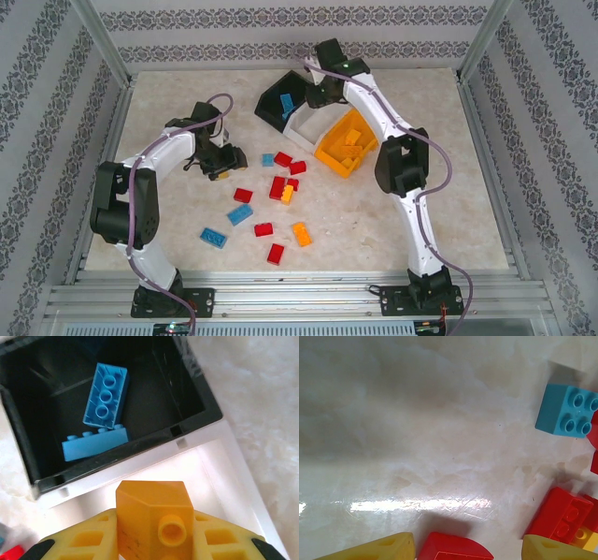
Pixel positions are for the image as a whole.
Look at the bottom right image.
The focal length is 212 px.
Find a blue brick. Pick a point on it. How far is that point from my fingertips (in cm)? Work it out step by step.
Where the fingertips would meet: at (469, 543), depth ≈ 9.4 cm
Blue brick: at (567, 410), depth ≈ 13.6 cm
Ahead = object depth − fingertip depth = 13.6 − 9.4 = 4.2 cm
Right of the fingertips ≈ 6.4 cm
Down from the fingertips ≈ -7.1 cm
Straight-line distance = √(ahead² + right² + down²) = √(4.2² + 6.4² + (-7.1)²) = 10.4 cm
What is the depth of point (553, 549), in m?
0.07
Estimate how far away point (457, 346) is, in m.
0.11
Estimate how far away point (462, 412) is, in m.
0.13
